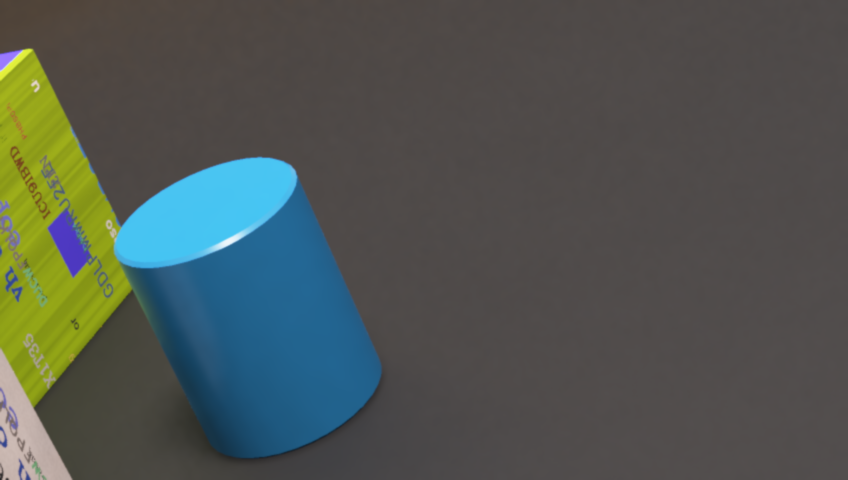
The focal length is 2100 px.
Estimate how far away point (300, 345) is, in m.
0.605
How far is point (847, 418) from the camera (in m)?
0.533
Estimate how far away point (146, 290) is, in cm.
60.0
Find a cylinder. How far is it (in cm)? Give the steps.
Position in the image: (250, 307)
Opposite edges: (187, 177), (318, 439)
Apparent size = √((318 − 187)² + (439 − 177)²) = 293 px
True size ≈ 8.9 cm
Depth = focal length × true size / apparent size = 2100 × 8.9 / 293 = 63.8 cm
